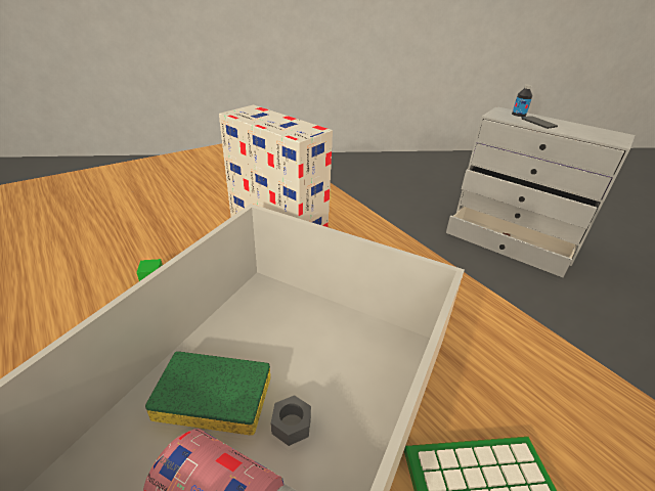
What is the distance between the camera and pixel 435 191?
260.5 centimetres

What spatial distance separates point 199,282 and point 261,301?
103 millimetres

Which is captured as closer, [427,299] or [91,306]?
[427,299]

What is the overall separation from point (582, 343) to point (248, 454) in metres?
1.620

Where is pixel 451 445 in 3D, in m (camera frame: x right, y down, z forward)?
(0.124, 0.199, 0.394)

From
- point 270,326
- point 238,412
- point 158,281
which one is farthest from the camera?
point 270,326

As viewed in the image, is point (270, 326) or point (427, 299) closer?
point (427, 299)

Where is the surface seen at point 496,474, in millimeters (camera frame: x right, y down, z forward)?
(159, 214, 370)

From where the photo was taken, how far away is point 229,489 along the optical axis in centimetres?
29.8

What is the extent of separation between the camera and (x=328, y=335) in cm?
52.1

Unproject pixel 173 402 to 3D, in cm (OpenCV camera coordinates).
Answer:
(-15.7, 16.0, 40.4)

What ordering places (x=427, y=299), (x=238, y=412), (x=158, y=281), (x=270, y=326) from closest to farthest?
(x=238, y=412) → (x=158, y=281) → (x=427, y=299) → (x=270, y=326)

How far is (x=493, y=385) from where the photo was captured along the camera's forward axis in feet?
1.544

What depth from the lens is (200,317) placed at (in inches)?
20.47

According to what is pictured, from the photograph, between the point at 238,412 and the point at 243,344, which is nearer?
the point at 238,412

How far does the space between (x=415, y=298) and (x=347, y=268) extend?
9.6 centimetres

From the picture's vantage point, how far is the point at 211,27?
8.200 feet

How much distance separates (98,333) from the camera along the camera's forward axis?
0.380 meters

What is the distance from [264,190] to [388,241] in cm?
25.0

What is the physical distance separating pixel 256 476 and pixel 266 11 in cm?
275.6

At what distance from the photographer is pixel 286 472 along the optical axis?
37.8 centimetres

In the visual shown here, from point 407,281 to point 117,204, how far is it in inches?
23.77

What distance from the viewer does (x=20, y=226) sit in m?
0.704
